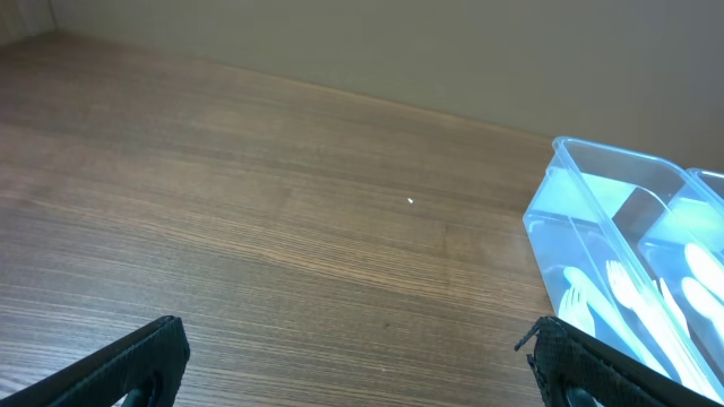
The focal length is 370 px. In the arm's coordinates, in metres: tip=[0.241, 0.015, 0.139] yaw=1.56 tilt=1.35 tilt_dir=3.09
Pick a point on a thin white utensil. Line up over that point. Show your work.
Thin white utensil: pixel (707, 269)
Where the gripper would land: below the image
Offset right in the image: about 0.330 m
Offset up in the image: about 0.161 m
Image right, in the arm's axes = (cos(yaw), sin(yaw)) = (cos(1.56), sin(1.56)) = (0.011, 1.000)
Image up, in the arm's axes = (-sin(yaw), cos(yaw)) = (-1.000, 0.011)
Move = offset right * image right + offset up * image up = 0.330 * (0.011, 1.000) + 0.161 * (-1.000, 0.011) = (-0.157, 0.332) m
Target = tip + move = (0.241, 0.015) + (-0.157, 0.332) = (0.084, 0.347) m
Length of the move = sqrt((-0.157)^2 + 0.332^2) = 0.367 m
Lined up already (within 0.02 m)? 0.367 >= 0.02, so no
